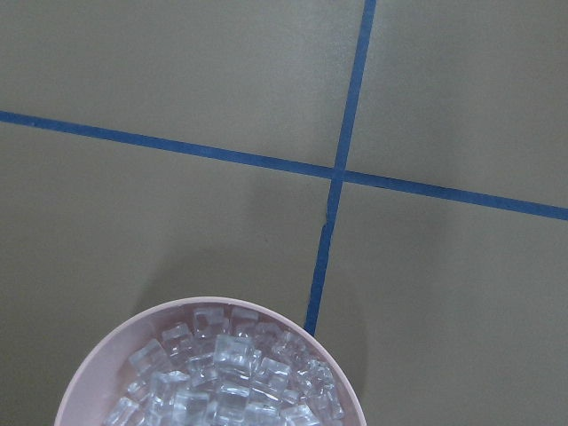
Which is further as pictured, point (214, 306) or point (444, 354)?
point (444, 354)

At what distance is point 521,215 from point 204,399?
29.3 centimetres

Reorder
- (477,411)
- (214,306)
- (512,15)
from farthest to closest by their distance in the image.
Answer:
(512,15), (477,411), (214,306)

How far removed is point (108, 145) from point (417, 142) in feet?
0.92

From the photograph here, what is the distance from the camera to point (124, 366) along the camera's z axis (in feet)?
0.99

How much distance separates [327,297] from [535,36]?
0.29 m

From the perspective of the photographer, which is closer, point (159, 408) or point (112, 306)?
point (159, 408)

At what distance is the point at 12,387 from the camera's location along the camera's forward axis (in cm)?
36.0

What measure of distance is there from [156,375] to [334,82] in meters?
0.28

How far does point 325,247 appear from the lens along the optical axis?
1.164 feet

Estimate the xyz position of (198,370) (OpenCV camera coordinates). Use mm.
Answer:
(-61, 112, 288)

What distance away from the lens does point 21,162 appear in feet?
1.25

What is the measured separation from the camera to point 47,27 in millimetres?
396

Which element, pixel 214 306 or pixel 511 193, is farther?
pixel 511 193

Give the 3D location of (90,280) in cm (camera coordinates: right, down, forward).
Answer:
(-17.3, 6.1, 36.6)

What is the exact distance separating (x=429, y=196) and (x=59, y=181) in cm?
33.3

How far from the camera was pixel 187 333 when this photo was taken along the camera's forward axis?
31.3 centimetres

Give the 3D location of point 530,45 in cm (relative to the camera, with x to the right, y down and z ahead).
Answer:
(21.7, -14.7, 36.1)

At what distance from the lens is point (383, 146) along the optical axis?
36.1 cm

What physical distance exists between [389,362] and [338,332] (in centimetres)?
4.8

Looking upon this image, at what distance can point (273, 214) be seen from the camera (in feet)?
1.18

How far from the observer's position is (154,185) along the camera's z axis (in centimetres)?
37.1

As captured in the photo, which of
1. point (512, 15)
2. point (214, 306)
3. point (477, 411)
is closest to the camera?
point (214, 306)
